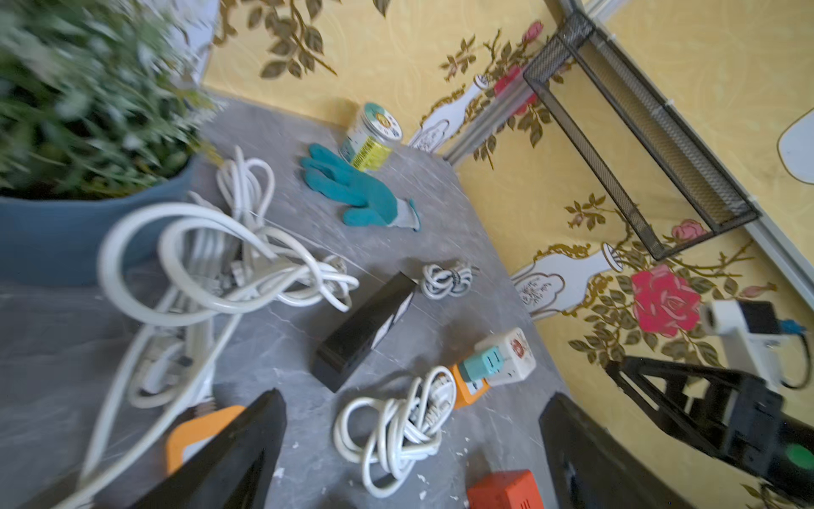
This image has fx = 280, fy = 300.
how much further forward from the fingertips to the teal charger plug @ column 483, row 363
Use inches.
7.8 in ahead.
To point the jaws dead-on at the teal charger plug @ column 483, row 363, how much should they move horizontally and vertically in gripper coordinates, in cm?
To line the gripper up with the teal charger plug @ column 483, row 363 in its own frame, it should move 9.4 cm to the right and 19.9 cm down.
